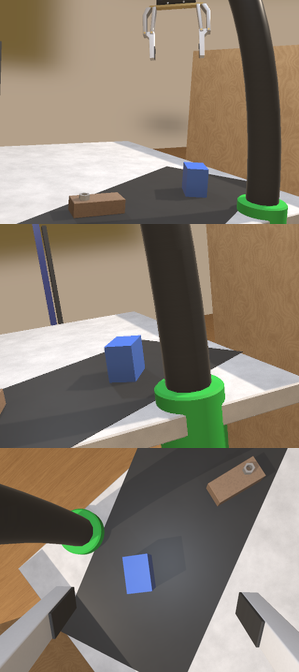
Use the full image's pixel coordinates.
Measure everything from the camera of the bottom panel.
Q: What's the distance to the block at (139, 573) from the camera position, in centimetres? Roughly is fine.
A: 34 centimetres
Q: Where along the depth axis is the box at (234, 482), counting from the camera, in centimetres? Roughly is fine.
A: 36 centimetres
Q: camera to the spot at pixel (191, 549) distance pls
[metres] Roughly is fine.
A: 0.39 metres
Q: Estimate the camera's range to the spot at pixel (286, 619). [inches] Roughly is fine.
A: 14 inches
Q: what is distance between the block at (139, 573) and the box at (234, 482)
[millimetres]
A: 229 millimetres
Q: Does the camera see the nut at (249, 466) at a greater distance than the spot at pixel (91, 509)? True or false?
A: false
